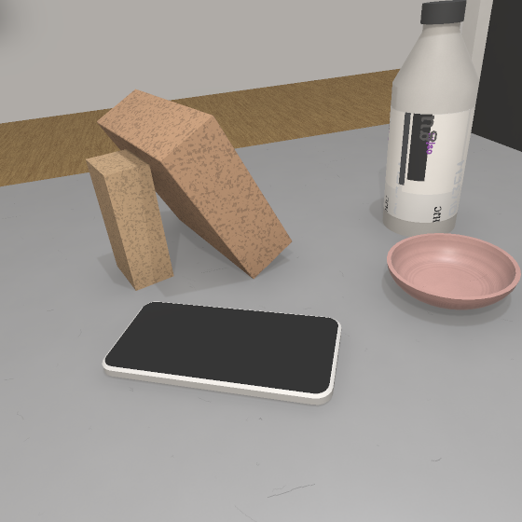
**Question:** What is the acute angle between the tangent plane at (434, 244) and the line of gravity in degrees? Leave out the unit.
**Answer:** 28

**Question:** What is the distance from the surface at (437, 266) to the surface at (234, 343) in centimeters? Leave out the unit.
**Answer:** 17.1

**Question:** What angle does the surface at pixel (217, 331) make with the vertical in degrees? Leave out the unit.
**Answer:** 90

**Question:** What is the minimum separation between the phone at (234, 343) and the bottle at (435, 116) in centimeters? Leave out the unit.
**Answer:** 14.0

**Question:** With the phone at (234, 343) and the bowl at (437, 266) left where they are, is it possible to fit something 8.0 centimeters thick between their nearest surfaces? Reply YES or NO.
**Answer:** NO.

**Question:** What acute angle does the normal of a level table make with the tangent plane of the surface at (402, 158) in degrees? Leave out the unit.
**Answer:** 0

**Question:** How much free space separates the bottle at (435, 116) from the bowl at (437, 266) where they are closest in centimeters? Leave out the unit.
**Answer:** 3.3

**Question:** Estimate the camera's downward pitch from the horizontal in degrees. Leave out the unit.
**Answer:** 32

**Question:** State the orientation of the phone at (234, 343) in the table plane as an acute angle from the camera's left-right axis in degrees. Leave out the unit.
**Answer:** 14

